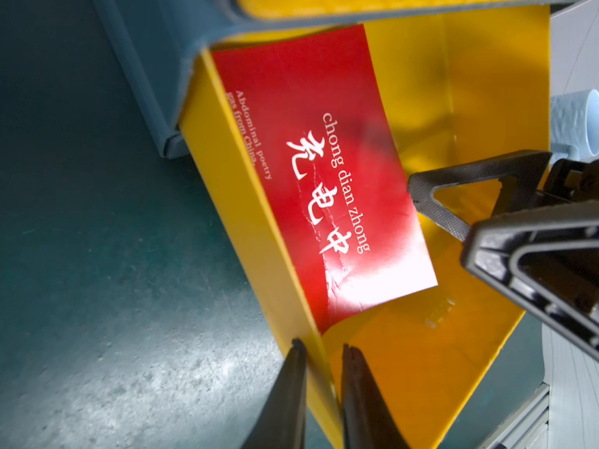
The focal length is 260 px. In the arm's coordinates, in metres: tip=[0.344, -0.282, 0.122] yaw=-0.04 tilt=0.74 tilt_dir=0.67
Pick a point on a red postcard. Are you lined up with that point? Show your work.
Red postcard: pixel (321, 171)
Where the gripper would land if lowered vertically: (327, 364)
Error right in the image: about 0.009 m (as if seen from straight overhead; perspective puts the point's pixel left of the landing spot)
Error up in the image: about 0.068 m
Image right, in the arm's axes = (cos(yaw), sin(yaw)) = (cos(-0.04), sin(-0.04)) = (0.999, -0.040)
Image up, in the arm's axes = (-sin(yaw), cos(yaw)) = (0.040, 0.999)
Move = error right * image right + error up * image up = 0.009 * (0.999, -0.040) + 0.068 * (0.040, 0.999) = (0.012, 0.068) m
Goal = tip + move = (0.344, -0.282) + (0.012, 0.068) = (0.356, -0.214) m
Distance to move = sqrt(0.012^2 + 0.068^2) = 0.069 m
Lined up (within 0.02 m)? 0.069 >= 0.02, so no
